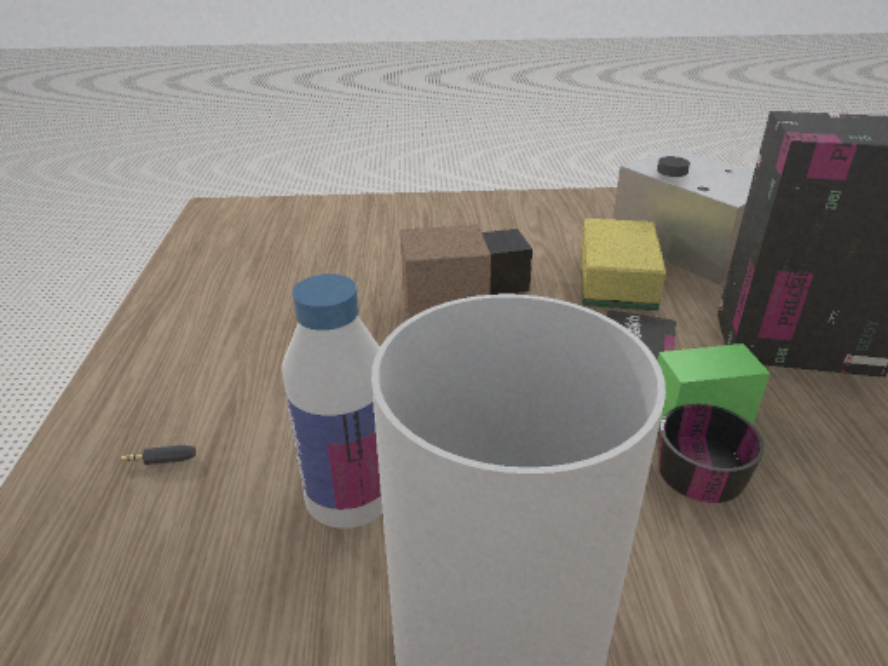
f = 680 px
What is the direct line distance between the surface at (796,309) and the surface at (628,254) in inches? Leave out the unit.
5.5

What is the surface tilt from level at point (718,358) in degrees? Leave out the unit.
0

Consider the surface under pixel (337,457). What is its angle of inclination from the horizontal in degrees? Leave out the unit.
90

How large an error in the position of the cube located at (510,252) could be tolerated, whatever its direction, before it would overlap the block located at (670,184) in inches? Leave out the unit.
4.7

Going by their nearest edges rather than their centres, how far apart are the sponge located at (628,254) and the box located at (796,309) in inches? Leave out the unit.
1.8

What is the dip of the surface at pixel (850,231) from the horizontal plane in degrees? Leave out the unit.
90

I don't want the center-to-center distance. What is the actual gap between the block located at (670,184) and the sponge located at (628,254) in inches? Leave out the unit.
0.3

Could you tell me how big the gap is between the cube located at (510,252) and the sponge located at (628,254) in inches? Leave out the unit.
1.7

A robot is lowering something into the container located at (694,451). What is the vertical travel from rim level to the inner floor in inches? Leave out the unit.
0.9

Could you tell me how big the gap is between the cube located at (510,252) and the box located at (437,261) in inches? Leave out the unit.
0.2

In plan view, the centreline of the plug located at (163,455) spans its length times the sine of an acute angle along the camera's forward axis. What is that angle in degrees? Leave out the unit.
8

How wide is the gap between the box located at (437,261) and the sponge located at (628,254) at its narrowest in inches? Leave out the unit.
3.3

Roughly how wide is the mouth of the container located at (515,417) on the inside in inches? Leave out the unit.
3.6

